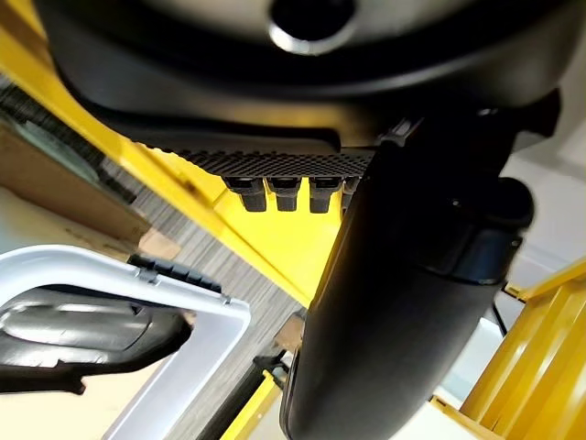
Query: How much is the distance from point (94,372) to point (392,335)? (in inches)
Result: 20.2
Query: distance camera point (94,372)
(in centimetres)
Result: 41.1
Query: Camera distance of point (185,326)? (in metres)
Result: 0.504
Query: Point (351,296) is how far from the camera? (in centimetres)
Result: 6.9
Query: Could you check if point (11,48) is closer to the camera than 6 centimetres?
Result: no
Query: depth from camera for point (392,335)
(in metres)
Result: 0.066
